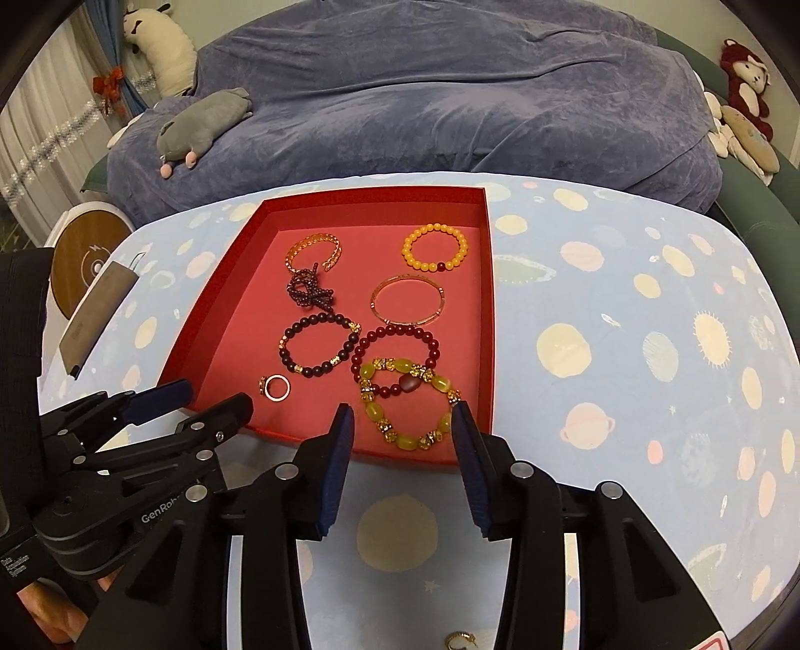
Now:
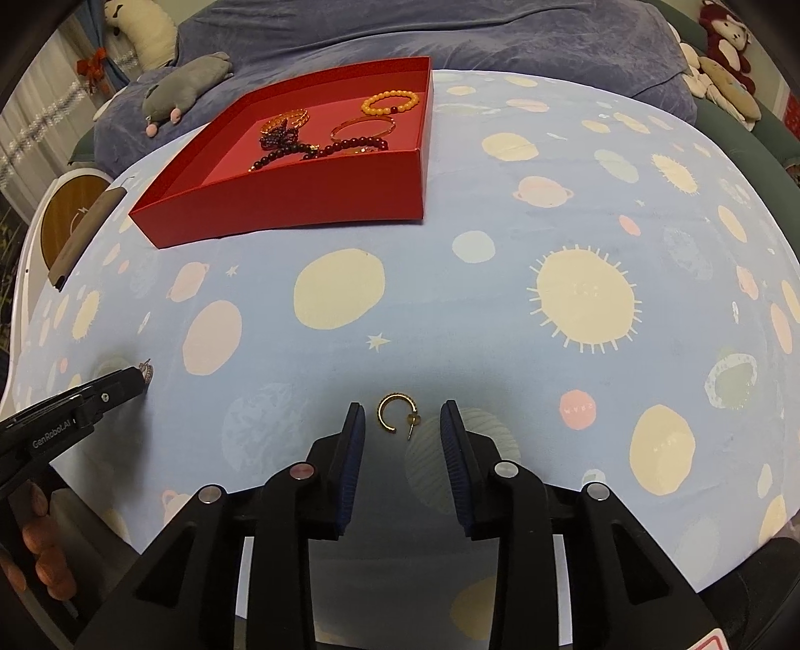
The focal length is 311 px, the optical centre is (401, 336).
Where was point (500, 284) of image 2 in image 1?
hidden
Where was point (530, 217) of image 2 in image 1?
[570, 463]
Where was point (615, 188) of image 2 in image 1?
[654, 398]
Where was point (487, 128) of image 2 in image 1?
[542, 312]
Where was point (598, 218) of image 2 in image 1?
[629, 451]
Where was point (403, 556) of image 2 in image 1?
out of view
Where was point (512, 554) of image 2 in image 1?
on the gripper
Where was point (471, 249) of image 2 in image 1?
hidden
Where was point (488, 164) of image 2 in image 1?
[541, 384]
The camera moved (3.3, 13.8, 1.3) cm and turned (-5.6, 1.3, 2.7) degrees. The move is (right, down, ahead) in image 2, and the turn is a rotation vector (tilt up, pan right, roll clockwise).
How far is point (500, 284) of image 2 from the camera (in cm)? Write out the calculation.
In image 1: hidden, so can't triangulate
Depth ≈ 15.5 cm
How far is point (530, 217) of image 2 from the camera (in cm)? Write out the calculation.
In image 1: (570, 463)
Lens distortion: too large to triangulate
Depth ≈ 17.2 cm
